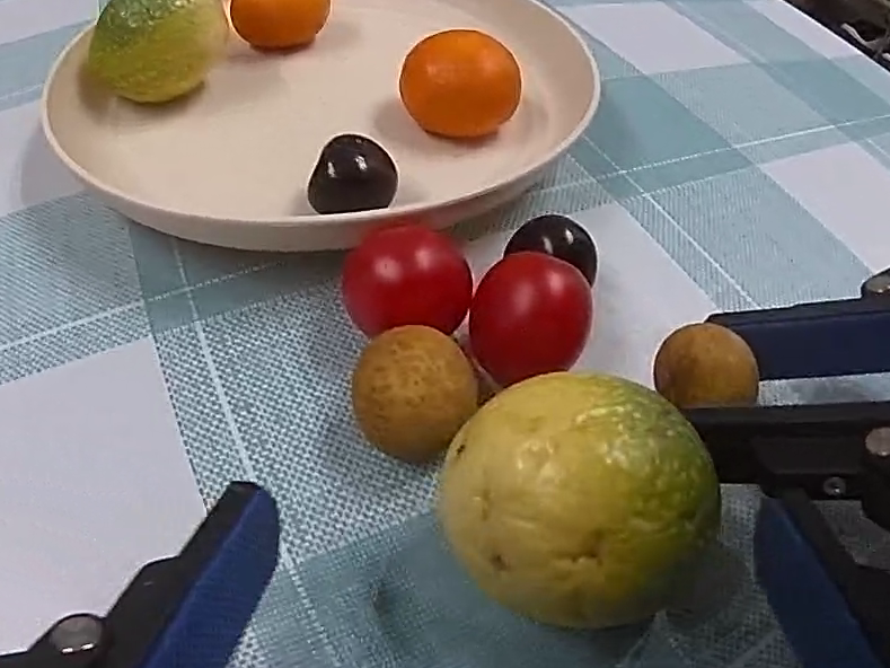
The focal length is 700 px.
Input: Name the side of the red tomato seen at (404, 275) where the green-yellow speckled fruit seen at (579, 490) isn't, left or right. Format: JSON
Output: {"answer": "left"}
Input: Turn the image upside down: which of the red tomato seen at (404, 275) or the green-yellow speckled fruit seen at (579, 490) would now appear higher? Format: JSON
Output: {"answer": "the green-yellow speckled fruit"}
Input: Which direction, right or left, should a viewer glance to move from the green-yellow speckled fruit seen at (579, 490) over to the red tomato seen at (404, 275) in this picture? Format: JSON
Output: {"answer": "left"}
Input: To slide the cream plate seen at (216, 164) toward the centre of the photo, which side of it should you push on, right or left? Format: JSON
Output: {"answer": "left"}
